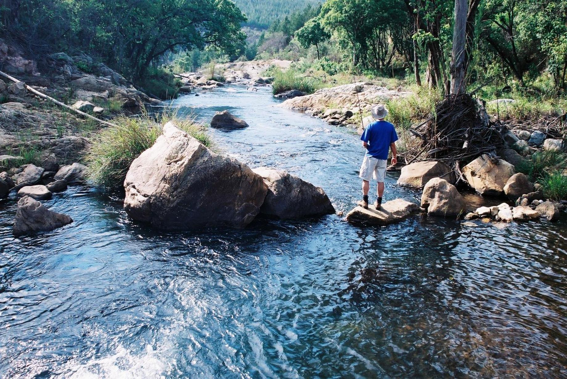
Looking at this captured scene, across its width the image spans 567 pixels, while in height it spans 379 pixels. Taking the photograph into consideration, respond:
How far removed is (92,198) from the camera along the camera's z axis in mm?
7676

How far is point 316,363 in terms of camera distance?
3574 millimetres

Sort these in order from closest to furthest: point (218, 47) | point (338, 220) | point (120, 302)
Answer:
point (120, 302)
point (338, 220)
point (218, 47)

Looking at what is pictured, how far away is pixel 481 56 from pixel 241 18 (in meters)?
21.2

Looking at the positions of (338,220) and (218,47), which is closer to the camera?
(338,220)

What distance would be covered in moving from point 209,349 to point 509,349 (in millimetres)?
2863

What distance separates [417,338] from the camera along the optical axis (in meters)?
3.86

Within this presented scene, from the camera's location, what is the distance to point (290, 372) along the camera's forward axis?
347 cm

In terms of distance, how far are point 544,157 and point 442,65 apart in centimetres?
335

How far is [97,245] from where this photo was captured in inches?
228

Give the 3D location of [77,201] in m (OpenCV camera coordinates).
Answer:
(-3.98, 0.24, 7.49)

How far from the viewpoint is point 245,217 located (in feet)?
21.3

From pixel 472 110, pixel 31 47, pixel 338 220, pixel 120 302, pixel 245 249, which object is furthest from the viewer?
pixel 31 47

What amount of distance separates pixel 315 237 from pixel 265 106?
1768 centimetres

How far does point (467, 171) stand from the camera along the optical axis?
8.59 m

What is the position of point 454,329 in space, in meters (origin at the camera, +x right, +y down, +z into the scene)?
(1.75, 1.44, 3.97)

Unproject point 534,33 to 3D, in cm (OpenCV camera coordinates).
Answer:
(984, -611, 1520)

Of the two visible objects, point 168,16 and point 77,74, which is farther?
point 168,16

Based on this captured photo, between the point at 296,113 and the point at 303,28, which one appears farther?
the point at 303,28

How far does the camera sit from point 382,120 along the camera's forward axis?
700 centimetres

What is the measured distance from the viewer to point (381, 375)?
3.41 metres

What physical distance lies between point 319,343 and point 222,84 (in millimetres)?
39555

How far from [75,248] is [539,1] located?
1796 cm
